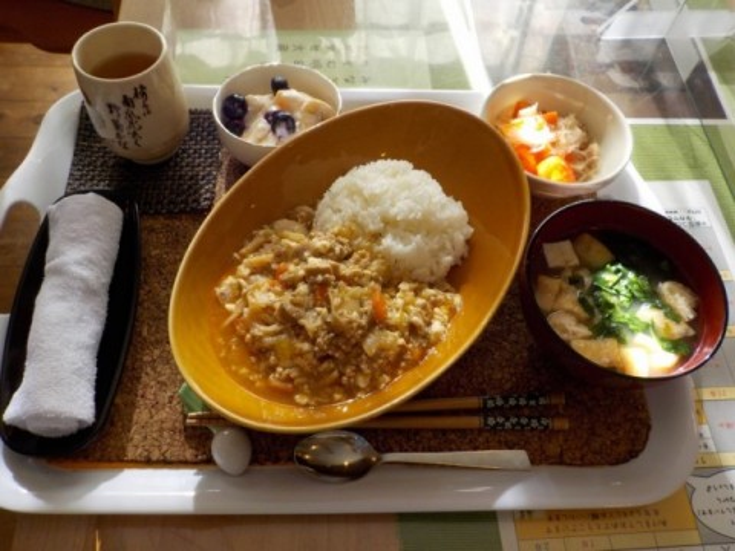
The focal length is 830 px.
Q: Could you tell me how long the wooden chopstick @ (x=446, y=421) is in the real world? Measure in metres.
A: Looks like 0.21 metres.
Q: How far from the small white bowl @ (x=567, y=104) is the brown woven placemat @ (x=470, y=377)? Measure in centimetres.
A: Somewhere around 22 centimetres.
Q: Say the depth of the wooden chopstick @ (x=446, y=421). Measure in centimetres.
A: It's 47 centimetres away.
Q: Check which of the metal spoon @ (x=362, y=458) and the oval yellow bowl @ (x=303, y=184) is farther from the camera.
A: The oval yellow bowl is the farther one.
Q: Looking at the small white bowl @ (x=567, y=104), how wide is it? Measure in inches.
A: roughly 4 inches
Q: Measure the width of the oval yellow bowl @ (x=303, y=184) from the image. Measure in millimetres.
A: My estimate is 198 millimetres.
